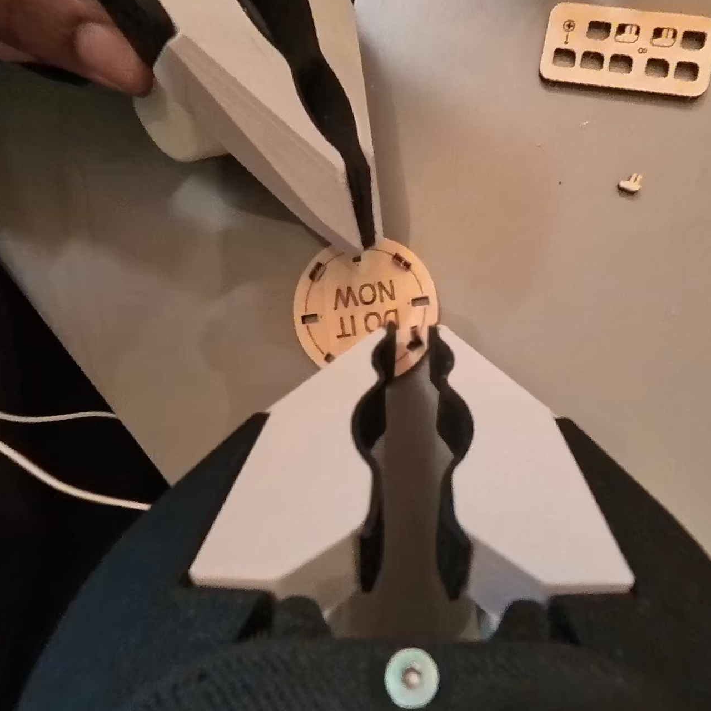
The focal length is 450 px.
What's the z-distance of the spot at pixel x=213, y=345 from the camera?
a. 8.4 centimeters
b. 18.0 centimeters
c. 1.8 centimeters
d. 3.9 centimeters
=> b
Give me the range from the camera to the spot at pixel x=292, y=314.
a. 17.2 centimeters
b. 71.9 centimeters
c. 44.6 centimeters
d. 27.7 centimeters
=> a
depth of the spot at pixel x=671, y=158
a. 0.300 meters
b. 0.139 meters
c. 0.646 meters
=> b
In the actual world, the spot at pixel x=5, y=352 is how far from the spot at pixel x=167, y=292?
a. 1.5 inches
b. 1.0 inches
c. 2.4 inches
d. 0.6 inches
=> c
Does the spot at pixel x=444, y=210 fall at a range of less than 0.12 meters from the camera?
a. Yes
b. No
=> b
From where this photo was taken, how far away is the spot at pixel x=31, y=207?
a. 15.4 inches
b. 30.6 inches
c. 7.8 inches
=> c
